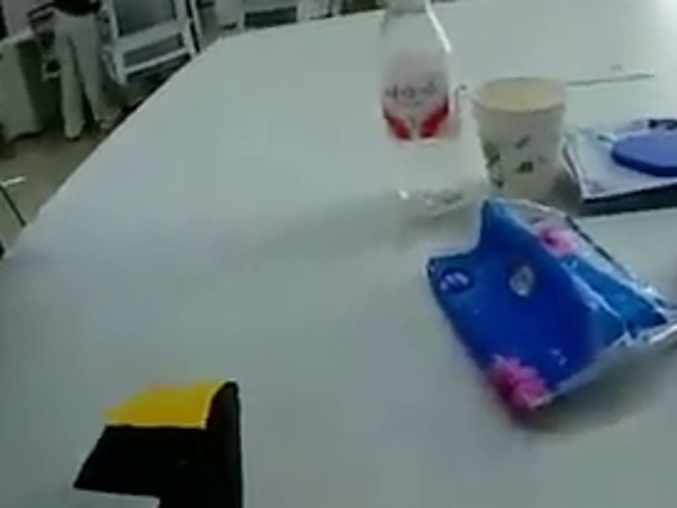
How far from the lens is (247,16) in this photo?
278.2 centimetres

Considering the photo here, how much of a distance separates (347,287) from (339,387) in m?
0.083

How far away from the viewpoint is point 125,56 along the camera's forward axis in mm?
2792

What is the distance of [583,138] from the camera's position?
39.8cm

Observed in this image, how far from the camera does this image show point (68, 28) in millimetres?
3019

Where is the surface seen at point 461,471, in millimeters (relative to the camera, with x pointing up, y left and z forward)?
(-100, -48, 220)

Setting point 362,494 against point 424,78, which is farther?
point 424,78

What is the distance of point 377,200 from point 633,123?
0.247 metres

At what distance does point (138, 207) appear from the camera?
509 millimetres

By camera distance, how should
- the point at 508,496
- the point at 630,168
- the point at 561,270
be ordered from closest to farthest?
the point at 508,496 → the point at 561,270 → the point at 630,168

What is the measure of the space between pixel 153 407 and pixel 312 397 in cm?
18.1

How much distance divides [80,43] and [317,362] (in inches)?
140.50

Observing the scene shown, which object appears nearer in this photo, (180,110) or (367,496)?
(367,496)

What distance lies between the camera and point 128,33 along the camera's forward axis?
9.097ft

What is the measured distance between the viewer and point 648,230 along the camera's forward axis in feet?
1.016

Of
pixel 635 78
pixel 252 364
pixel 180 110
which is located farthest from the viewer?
pixel 180 110

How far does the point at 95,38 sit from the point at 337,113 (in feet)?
10.588

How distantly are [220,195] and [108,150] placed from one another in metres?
0.293

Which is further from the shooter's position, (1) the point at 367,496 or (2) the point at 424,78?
(2) the point at 424,78

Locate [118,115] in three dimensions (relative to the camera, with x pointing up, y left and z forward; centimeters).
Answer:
(85.3, 160.7, 340.6)

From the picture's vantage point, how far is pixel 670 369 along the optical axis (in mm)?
222

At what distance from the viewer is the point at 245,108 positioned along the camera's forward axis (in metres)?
0.682

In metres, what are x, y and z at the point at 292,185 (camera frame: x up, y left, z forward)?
(0.060, 0.043, 0.476)
